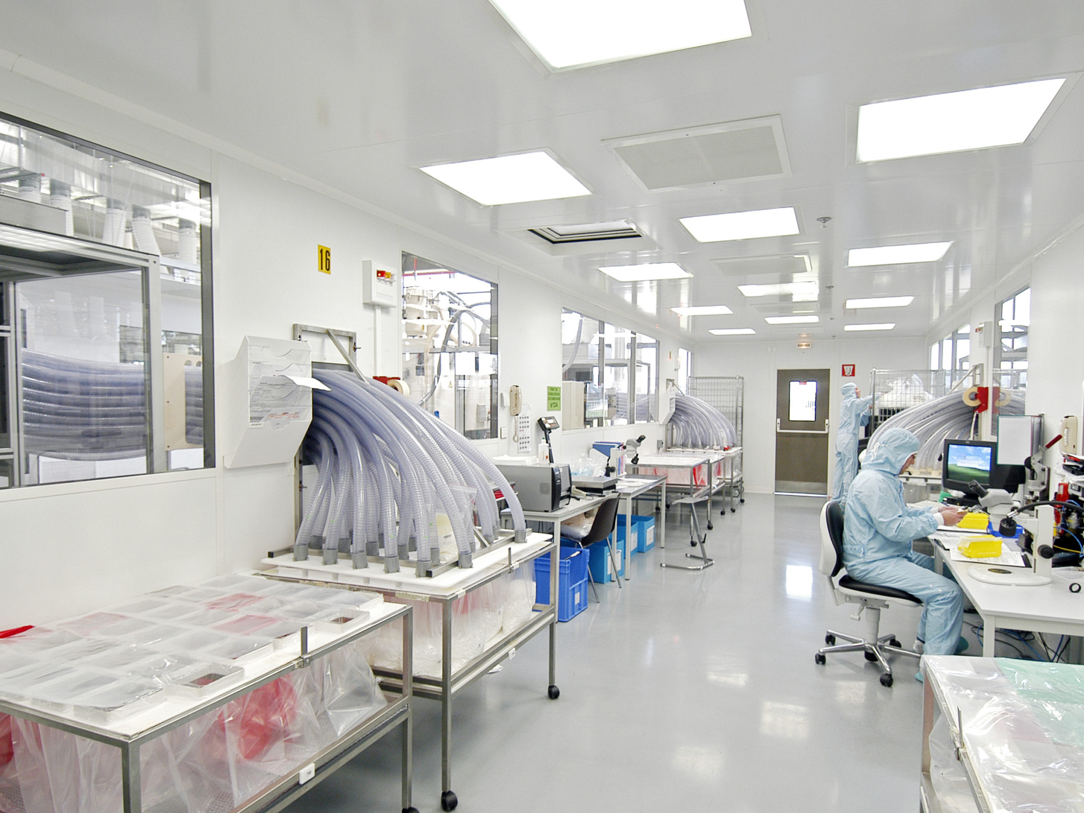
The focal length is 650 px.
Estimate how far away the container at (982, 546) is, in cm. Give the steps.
Edges: (957, 548), (1002, 545)
True size ~ 22.8 cm
Size in pixels = sqrt((1002 - 957)**2 + (548 - 545)**2) = 45 px
Distance = focal length * true size / size in pixels = 650 * 22.8 / 45 = 329.3 cm
